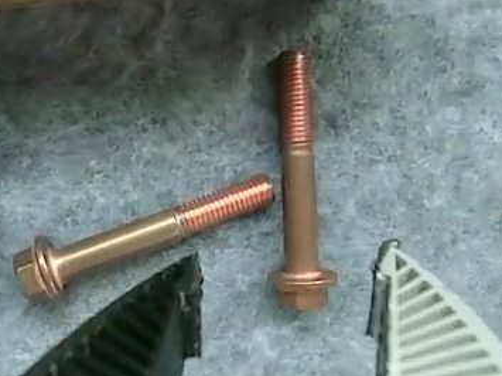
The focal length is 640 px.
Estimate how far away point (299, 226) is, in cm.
18.5
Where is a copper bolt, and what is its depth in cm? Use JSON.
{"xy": [45, 267], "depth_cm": 17.6}
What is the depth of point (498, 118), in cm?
20.0
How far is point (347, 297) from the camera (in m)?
0.20
